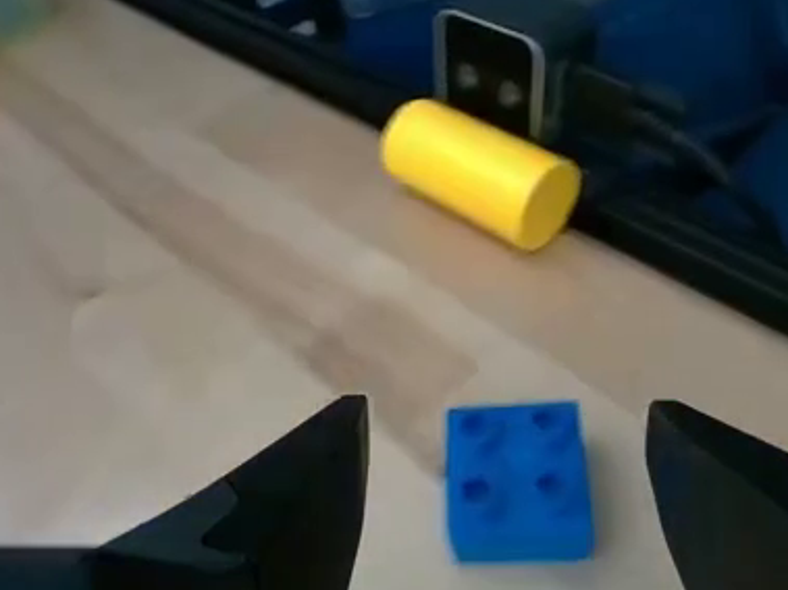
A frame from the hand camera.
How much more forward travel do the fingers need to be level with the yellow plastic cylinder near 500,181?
The axial distance from the jaws to the yellow plastic cylinder near 500,181 is 11.0 centimeters.
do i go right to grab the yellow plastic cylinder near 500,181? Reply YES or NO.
YES
